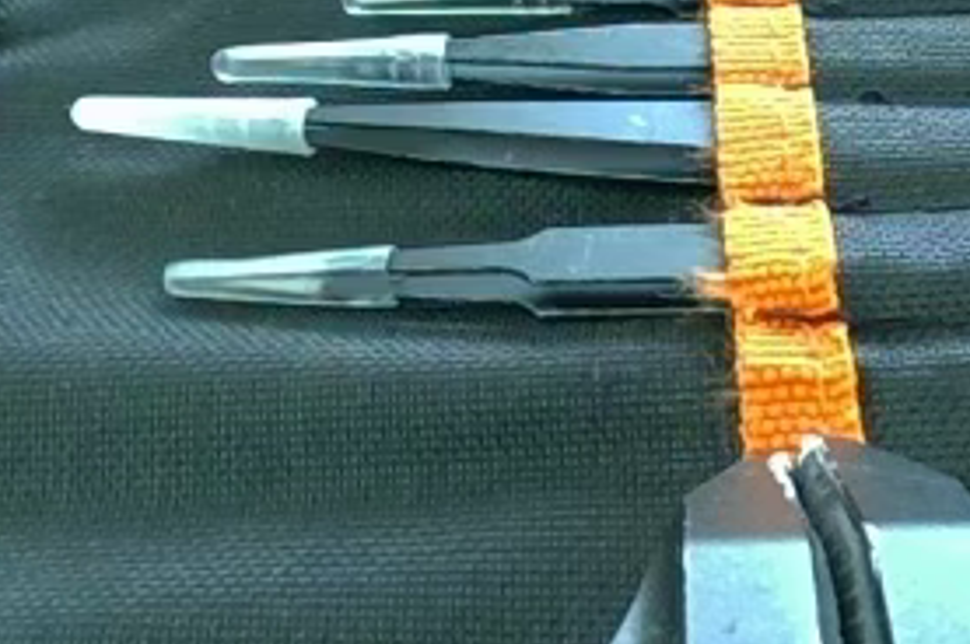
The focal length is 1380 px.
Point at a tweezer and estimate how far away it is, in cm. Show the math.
Pixel: (604, 267)
Opposite edges: (166, 284), (722, 267)
Apparent size = √((722 - 166)² + (284 - 267)²) = 556 px
Actual size ≈ 5.5 cm
Depth = focal length × actual size / apparent size = 1380 × 5.5 / 556 = 13.7 cm
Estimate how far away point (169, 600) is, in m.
0.12
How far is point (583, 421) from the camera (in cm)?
12.3
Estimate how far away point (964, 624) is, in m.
0.07
